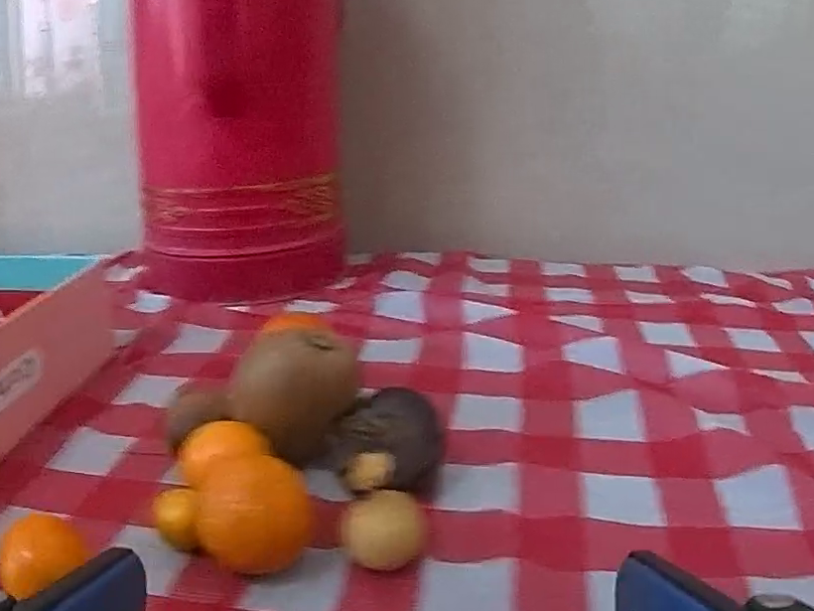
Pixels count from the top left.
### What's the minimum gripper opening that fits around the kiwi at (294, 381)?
The true width of the kiwi at (294, 381) is 4.3 cm.

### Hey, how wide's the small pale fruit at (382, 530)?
The small pale fruit at (382, 530) measures 2.6 cm across.

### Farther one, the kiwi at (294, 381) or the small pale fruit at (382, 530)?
In terms of distance to the camera, between the kiwi at (294, 381) and the small pale fruit at (382, 530) the larger belongs to the kiwi.

